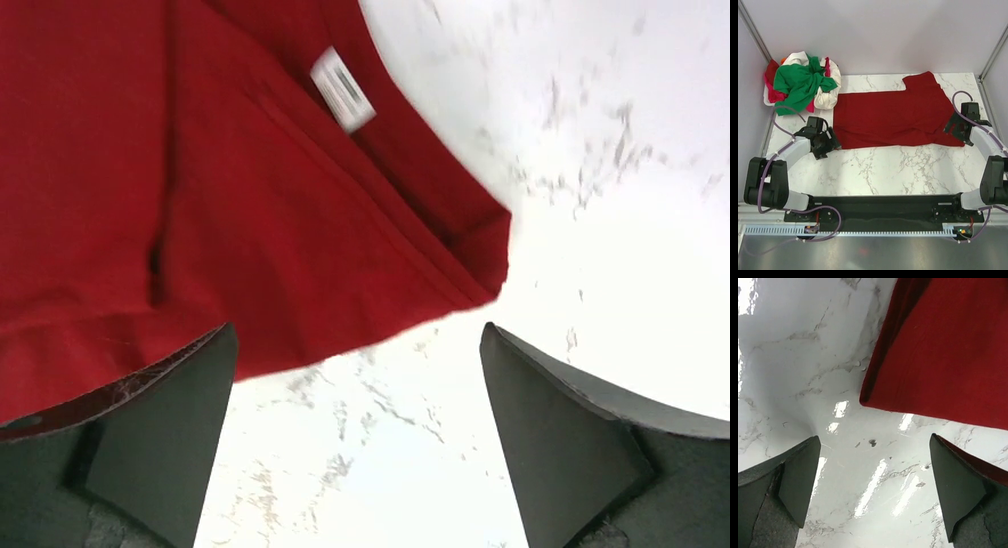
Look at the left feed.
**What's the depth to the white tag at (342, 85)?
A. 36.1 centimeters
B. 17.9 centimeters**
B. 17.9 centimeters

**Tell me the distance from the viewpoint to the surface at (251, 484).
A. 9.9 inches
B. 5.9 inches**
A. 9.9 inches

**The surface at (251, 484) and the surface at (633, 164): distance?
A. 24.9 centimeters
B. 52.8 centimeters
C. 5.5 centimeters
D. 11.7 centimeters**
A. 24.9 centimeters

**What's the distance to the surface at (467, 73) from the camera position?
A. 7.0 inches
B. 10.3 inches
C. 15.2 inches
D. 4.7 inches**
A. 7.0 inches

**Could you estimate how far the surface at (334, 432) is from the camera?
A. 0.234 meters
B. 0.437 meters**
A. 0.234 meters

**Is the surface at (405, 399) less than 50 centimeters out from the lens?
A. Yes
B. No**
A. Yes

